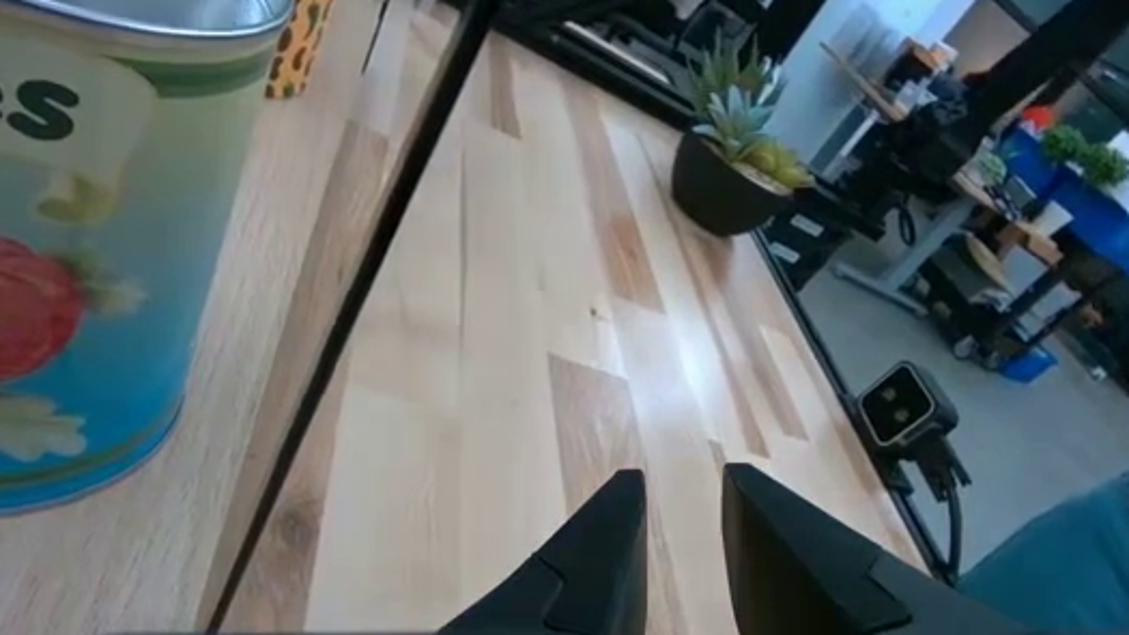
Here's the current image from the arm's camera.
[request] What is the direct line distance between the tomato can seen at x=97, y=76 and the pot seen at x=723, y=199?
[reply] About 50.0 cm
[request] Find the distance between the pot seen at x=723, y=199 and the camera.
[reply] About 54.9 cm
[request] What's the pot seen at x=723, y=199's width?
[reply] About 5.3 cm
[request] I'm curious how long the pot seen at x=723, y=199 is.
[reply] About 8.7 cm
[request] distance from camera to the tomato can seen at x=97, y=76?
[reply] About 8.3 cm
